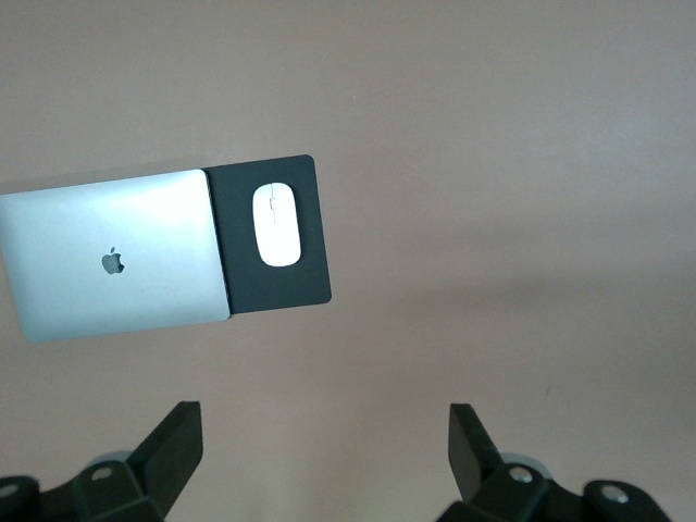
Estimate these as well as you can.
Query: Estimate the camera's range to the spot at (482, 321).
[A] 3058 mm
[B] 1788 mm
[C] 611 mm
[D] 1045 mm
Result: C
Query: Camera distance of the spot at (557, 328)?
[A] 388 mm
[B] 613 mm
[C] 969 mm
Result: B
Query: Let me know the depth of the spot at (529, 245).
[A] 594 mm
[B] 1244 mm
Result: A
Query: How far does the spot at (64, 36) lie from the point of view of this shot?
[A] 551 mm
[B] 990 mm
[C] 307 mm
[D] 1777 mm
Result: A
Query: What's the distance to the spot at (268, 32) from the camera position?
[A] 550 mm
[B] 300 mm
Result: A
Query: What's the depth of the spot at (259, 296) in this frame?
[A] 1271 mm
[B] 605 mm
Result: B
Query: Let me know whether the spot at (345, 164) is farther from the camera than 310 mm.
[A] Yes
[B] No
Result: A
